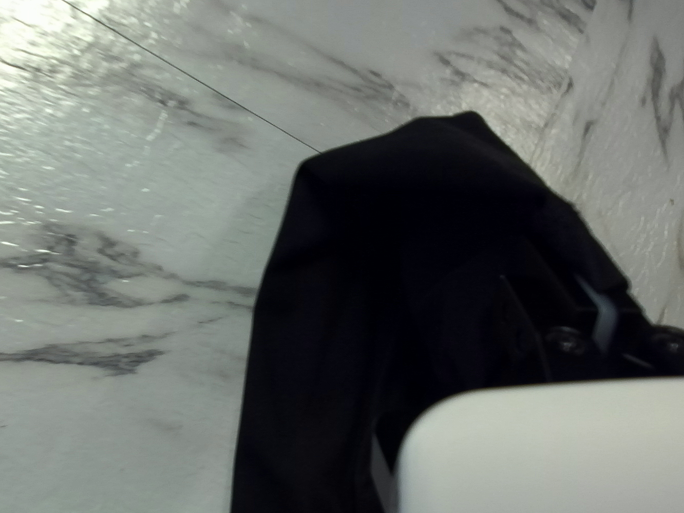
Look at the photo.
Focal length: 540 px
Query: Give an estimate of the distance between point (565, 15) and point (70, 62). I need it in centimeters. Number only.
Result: 30.4
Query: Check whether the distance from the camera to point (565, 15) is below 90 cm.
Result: Yes
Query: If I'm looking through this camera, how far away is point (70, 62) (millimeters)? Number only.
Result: 263
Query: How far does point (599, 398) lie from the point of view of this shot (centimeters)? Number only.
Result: 7.9
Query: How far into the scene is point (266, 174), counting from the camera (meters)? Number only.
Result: 0.288
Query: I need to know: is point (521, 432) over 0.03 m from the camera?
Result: Yes
